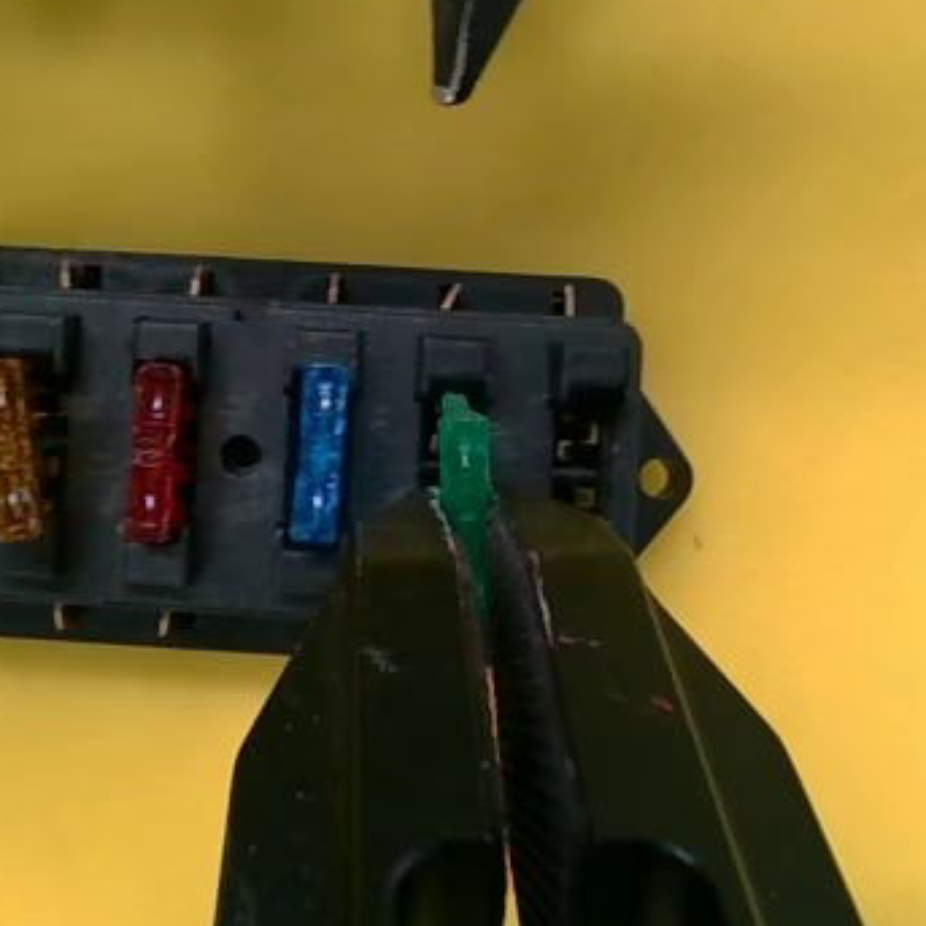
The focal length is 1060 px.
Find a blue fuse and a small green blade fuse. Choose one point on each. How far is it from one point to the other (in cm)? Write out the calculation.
Blue fuse: pixel (325, 382), depth ≈ 11.3 cm
Small green blade fuse: pixel (463, 433), depth ≈ 10.3 cm
Difference in the image plane ≈ 1.5 cm
Depth difference = 11.3 - 10.3 = 1.0 cm
Distance = sqrt(difference in the image plane^2 + depth difference^2) = sqrt(1.5^2 + 1.0^2) = 1.8 cm
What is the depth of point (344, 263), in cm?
14.5
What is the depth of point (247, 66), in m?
0.144
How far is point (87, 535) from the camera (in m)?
0.118
